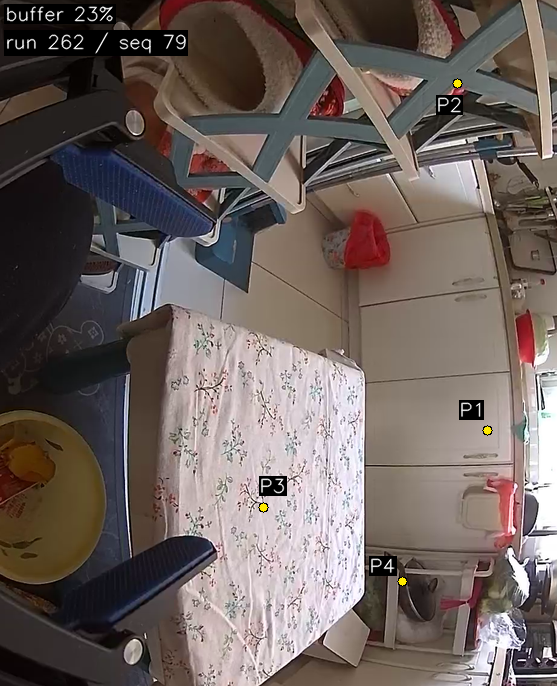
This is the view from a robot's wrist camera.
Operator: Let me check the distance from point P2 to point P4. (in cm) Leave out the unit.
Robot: 139.2
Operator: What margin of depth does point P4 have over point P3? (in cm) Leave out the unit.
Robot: 62.1
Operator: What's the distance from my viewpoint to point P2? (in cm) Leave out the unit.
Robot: 23.5
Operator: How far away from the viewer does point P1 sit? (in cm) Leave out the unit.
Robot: 126.7
